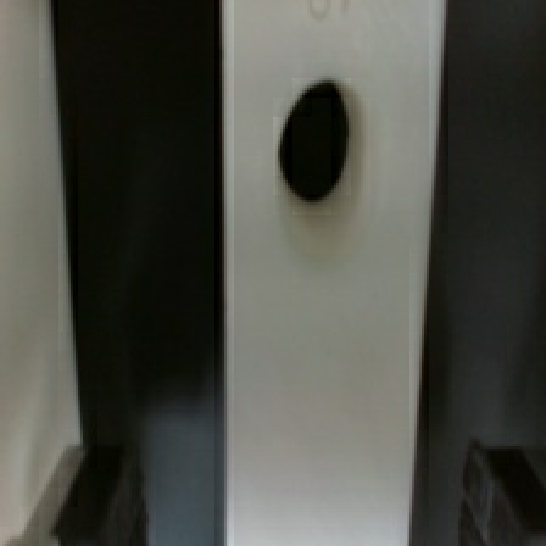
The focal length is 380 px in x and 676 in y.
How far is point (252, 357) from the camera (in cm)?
6.1
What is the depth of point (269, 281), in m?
0.06
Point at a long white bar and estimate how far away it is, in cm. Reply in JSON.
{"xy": [325, 303], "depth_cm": 5.9}
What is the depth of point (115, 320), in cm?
9.2
